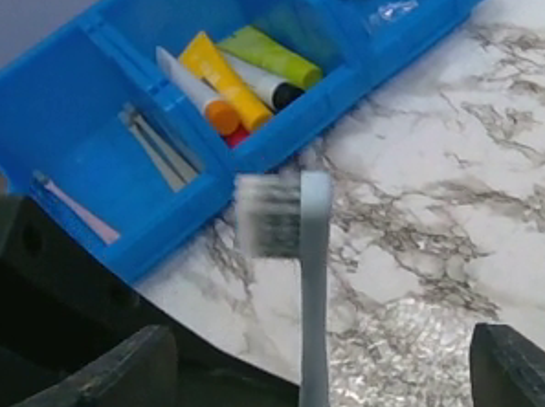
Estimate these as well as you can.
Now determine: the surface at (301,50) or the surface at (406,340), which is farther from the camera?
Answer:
the surface at (301,50)
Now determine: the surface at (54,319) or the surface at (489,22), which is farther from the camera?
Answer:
the surface at (489,22)
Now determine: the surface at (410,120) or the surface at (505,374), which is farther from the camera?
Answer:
the surface at (410,120)
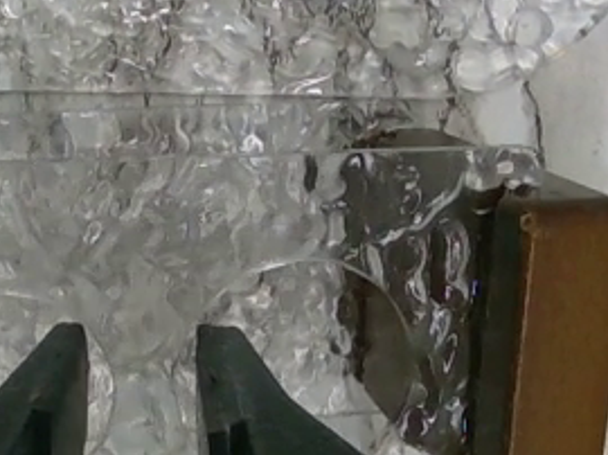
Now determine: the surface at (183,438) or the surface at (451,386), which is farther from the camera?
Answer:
the surface at (183,438)
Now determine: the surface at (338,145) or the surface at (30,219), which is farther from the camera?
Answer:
the surface at (338,145)
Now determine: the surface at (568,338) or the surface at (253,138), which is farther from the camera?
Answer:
the surface at (253,138)
